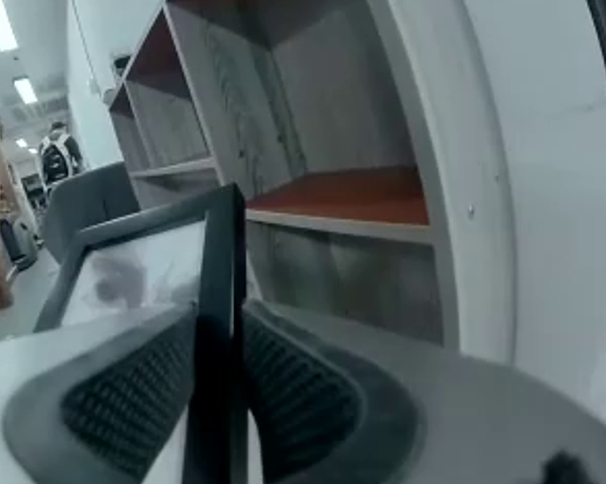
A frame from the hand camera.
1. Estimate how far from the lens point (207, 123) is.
33.0 centimetres
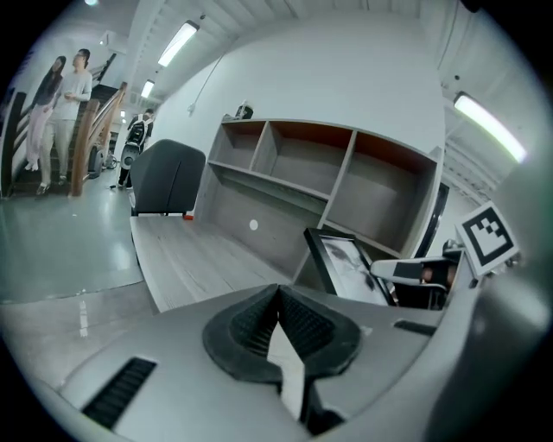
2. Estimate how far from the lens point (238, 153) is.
66.3 centimetres
